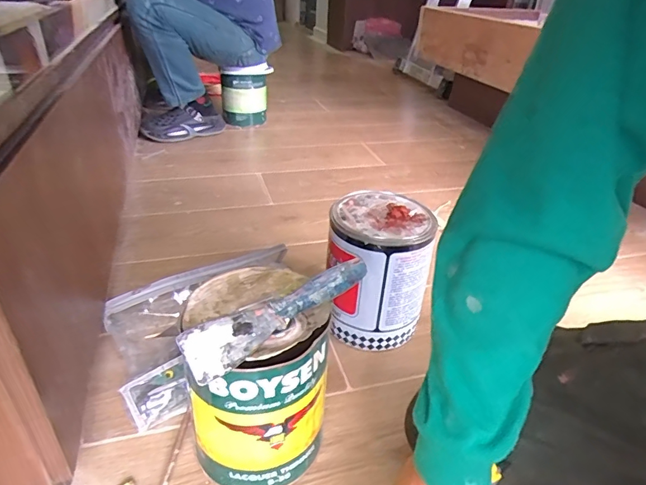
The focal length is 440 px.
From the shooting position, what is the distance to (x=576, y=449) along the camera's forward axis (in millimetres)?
396

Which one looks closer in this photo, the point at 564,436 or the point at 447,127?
the point at 564,436

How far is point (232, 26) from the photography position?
1.391 m

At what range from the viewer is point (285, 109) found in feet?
5.964

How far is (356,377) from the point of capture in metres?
0.666

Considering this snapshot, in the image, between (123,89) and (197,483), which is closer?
(197,483)

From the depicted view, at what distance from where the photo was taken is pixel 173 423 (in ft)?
1.920

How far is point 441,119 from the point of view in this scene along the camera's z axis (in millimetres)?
1927

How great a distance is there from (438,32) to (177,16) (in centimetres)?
106.5

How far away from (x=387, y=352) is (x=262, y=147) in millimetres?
983

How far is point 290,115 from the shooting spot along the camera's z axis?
1.783 meters

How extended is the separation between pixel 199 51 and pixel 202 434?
1.228 m

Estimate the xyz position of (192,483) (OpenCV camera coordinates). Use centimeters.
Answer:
(-15.2, 28.1, 51.9)

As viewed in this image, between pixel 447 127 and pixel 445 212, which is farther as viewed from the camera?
pixel 447 127

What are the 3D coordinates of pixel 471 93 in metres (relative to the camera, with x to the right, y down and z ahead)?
(0.762, -0.764, 2.261)

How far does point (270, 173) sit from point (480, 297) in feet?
3.558

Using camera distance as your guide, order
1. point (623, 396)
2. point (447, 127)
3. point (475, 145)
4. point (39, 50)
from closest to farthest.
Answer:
point (623, 396) → point (39, 50) → point (475, 145) → point (447, 127)

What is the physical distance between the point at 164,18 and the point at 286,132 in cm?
57.8

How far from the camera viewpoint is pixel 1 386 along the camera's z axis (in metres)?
0.373

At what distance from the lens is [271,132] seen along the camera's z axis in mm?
1628

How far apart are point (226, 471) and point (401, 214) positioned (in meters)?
0.419

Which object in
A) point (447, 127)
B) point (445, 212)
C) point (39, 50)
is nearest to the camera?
point (39, 50)

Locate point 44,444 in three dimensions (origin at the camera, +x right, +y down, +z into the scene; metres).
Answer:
(-0.261, 0.189, 0.416)
